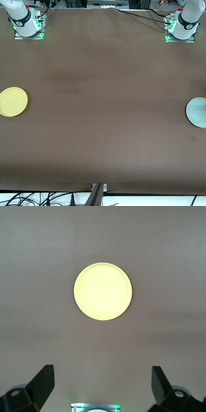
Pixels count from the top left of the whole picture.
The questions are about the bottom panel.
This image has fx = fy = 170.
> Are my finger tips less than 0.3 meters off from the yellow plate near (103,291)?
No
